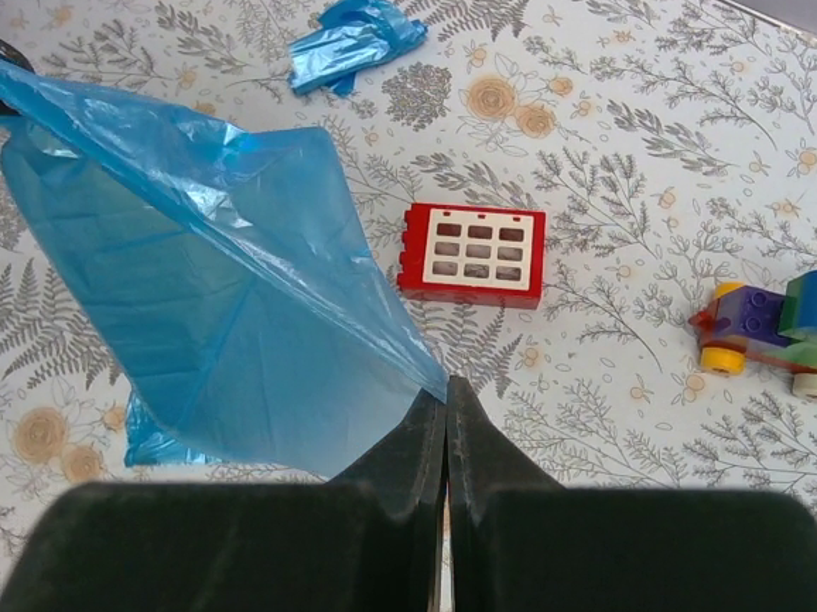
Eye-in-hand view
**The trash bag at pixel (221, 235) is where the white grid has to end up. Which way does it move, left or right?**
left

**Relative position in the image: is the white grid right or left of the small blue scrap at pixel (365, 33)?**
right

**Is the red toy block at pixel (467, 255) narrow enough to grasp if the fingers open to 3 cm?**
no

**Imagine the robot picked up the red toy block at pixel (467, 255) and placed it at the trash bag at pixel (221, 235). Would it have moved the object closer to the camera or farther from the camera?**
closer

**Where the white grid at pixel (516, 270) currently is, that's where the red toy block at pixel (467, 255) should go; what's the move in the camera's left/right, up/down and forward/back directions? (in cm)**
right by 3.4 cm; down by 1.1 cm; back by 0.4 cm

